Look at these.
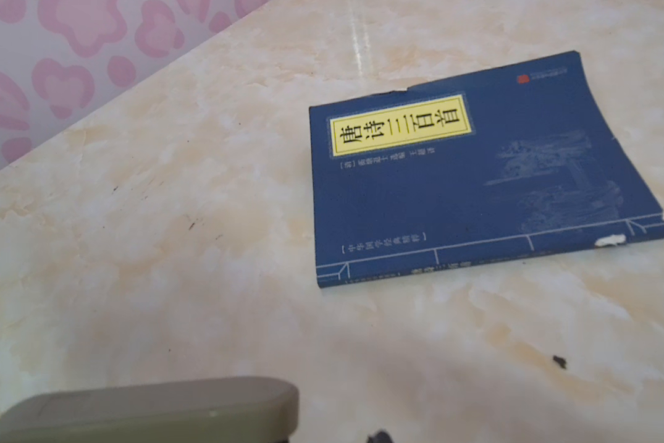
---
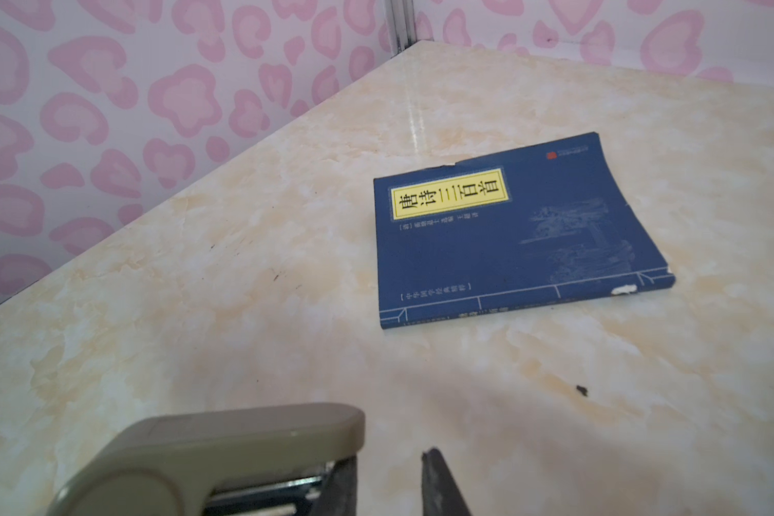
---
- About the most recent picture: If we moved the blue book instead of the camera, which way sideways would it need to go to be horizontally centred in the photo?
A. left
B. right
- A
